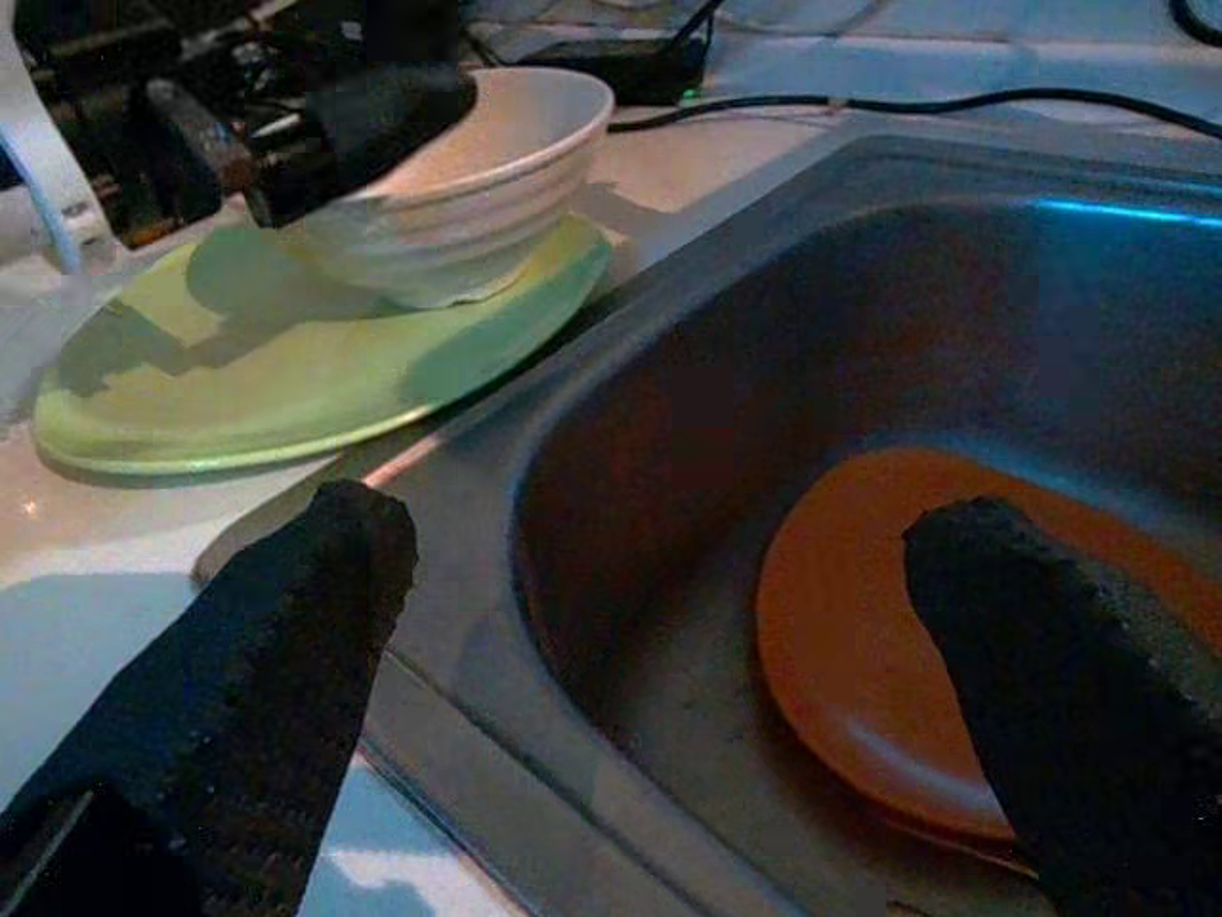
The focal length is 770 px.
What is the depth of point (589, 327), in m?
0.306
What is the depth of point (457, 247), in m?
0.280
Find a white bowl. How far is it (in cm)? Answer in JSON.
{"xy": [443, 230], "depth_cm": 27.0}
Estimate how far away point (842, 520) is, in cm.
40.4
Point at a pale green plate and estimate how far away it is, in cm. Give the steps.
Position in the image: (235, 358)
Edges: (52, 367), (574, 309)
Span in the image = sqrt((574 - 52)^2 + (367 - 309)^2) = 525 px
Actual span: about 20.8 cm
Distance from the camera = focal length * actual span / span in the image = 770 * 20.8 / 525 = 30.5 cm
